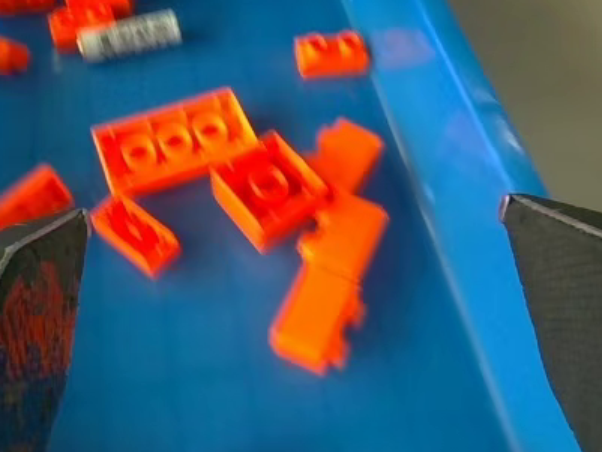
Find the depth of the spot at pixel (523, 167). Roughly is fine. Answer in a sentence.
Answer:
The depth is 7 inches.
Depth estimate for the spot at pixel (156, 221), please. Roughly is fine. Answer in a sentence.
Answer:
That's 9 inches.
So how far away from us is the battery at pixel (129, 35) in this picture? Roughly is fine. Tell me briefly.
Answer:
10 inches.
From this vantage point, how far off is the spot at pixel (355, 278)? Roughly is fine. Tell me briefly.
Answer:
8 inches, roughly.
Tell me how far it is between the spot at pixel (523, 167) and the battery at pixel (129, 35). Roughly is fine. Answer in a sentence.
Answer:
It's about 7 inches.
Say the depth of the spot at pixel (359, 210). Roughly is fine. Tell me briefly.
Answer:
8 inches or so.
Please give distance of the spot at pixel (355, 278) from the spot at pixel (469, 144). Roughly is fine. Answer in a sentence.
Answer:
It's about 2 inches.
